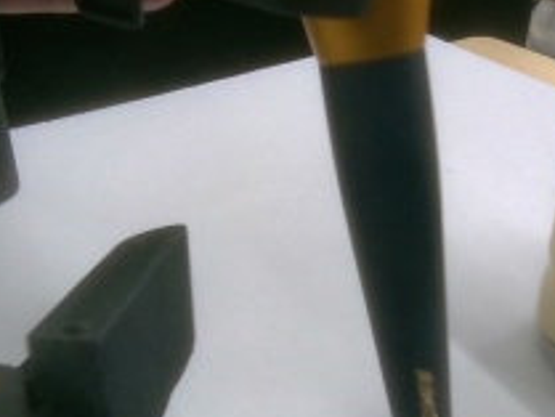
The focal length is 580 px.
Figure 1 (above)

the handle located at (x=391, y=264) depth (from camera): 0.095 m
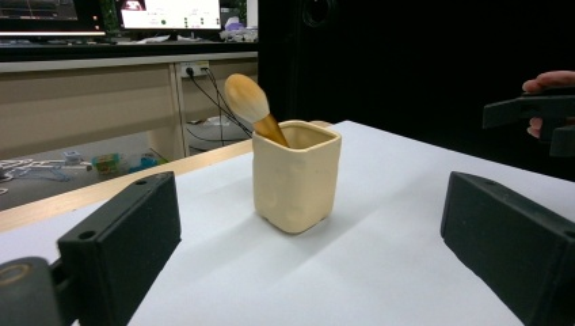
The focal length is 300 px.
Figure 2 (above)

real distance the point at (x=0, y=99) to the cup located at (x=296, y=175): 1.486 m
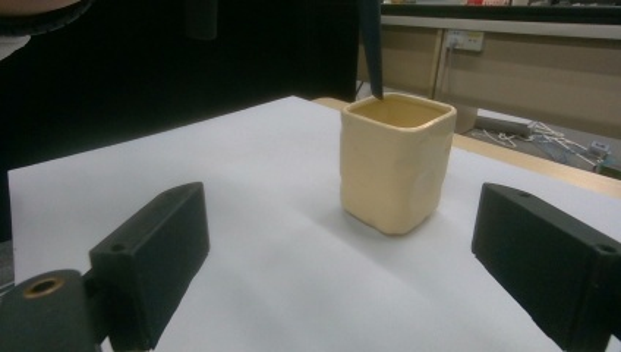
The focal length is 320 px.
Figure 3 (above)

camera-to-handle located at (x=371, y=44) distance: 0.231 m
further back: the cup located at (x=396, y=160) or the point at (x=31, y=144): the point at (x=31, y=144)
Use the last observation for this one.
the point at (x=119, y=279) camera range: 0.062 m
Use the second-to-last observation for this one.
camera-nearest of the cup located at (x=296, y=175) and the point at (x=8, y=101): the cup located at (x=296, y=175)
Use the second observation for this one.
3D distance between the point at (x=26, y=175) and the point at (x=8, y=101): 0.770 m
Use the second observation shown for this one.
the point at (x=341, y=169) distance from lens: 0.508 m
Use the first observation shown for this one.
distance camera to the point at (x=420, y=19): 0.081 m
